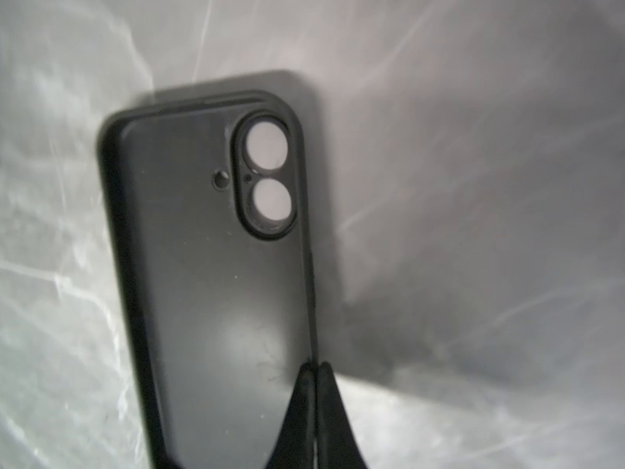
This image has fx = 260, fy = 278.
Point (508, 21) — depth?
7.1 centimetres
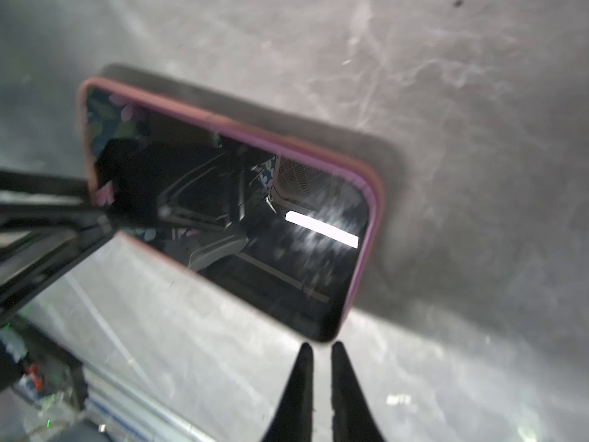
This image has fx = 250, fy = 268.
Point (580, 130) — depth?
6.0 centimetres
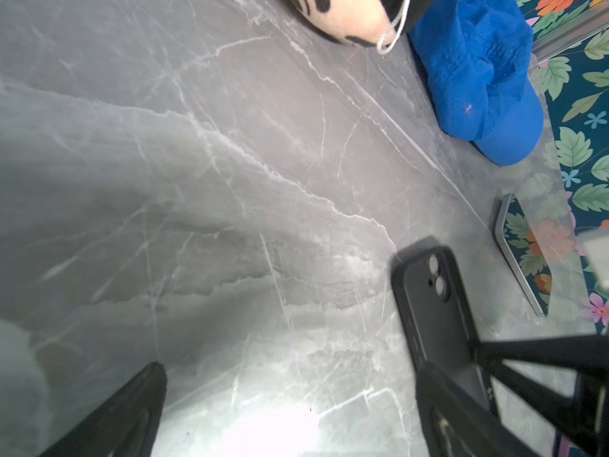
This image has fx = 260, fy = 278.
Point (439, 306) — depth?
20.7 centimetres
